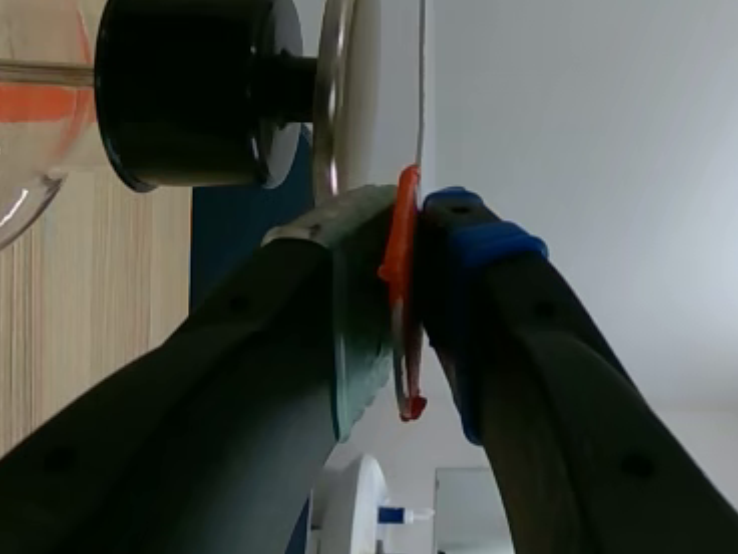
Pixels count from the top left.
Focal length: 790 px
* **nearer item, the spot at (670,203) vs the spot at (21,135):** the spot at (21,135)
* **the spot at (227,221)/the stopper at (197,79) closer to camera:** the stopper at (197,79)
* **deeper object, the spot at (712,179) vs the spot at (590,472):** the spot at (712,179)
* **the spot at (590,39) camera distance:** 47 inches
* **camera depth of the spot at (247,135):** 5 inches
